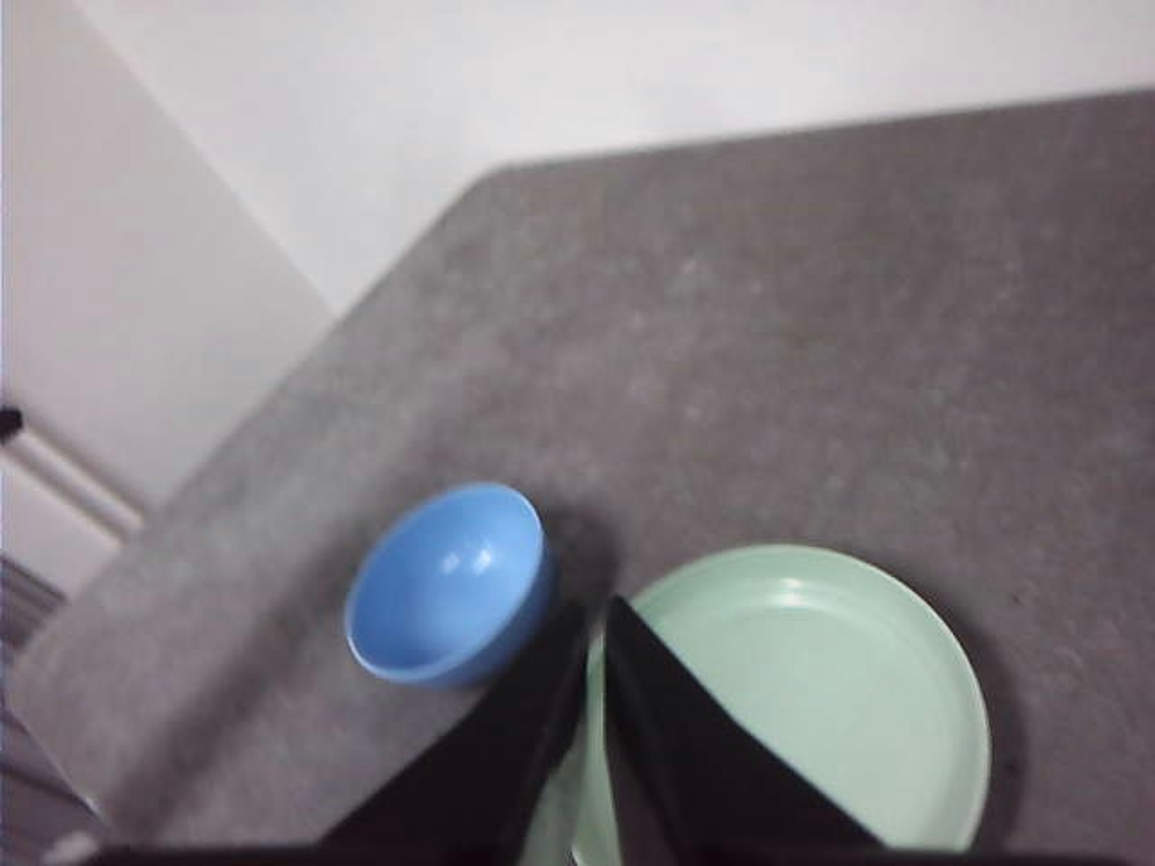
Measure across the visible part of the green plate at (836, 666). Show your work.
True span ≈ 17.3 cm
Edge pixels: (704, 557), (987, 790)
Span in pixels = √((987 - 704)² + (790 - 557)²) = 367 px
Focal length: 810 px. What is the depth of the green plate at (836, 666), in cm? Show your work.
Depth = focal length · true span / span in pixels = 810 · 17.3 / 367 = 38.2 cm
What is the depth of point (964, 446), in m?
0.46
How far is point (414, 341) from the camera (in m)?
0.82
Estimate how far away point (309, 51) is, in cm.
104.7
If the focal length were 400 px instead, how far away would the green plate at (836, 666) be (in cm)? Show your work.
Depth = focal length · true span / span in pixels = 400 · 17.3 / 367 = 18.9 cm
